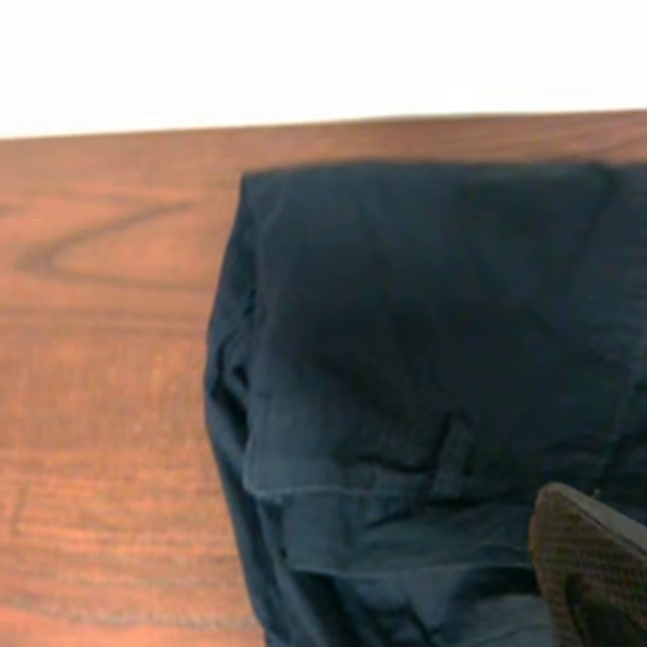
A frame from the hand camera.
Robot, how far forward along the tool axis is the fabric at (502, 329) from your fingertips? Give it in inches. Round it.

7in.

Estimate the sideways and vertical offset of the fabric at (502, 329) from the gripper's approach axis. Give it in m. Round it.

0.12m to the right, then 0.04m down.

